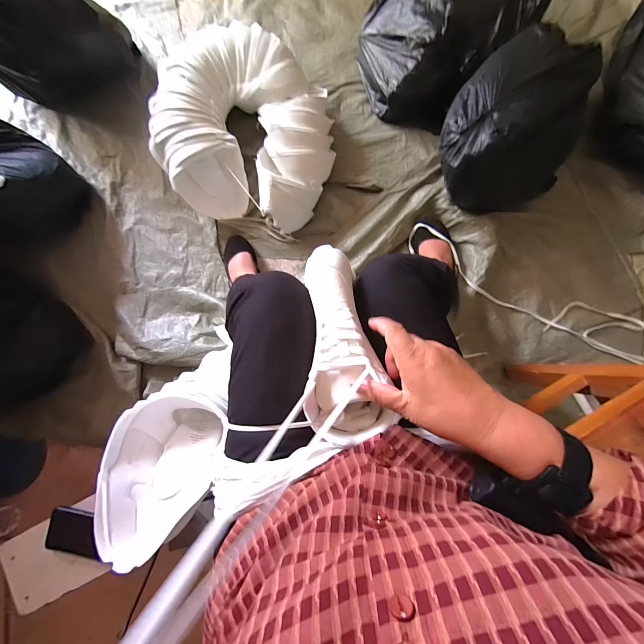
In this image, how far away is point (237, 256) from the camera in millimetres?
812

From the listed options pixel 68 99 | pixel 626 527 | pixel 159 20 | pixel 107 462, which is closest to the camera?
pixel 626 527

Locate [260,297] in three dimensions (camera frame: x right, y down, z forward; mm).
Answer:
(-78, -31, 384)

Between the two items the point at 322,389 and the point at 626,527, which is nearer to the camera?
the point at 626,527

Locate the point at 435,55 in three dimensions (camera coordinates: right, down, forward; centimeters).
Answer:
(28.2, -66.1, 75.5)

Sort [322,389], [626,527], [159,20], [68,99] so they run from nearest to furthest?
1. [626,527]
2. [322,389]
3. [68,99]
4. [159,20]

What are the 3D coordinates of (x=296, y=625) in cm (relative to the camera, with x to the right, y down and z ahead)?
(-1.4, 17.3, 17.4)

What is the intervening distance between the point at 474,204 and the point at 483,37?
1.301 feet

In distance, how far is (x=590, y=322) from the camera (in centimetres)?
81.0

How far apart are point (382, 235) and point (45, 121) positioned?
1.147 meters

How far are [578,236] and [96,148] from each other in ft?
4.775

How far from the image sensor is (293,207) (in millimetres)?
808

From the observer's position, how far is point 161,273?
2.923ft

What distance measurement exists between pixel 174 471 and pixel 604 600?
0.483m

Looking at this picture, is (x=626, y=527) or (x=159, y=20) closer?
(x=626, y=527)

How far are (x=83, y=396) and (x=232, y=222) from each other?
64.7 cm

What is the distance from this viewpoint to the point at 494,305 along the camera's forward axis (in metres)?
0.822

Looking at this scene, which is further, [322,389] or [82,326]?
[82,326]

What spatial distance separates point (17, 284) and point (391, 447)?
3.195 ft

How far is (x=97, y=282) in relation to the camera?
91.0cm

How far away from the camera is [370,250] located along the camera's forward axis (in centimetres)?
82.1

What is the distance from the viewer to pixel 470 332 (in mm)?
815

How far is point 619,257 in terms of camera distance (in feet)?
2.782
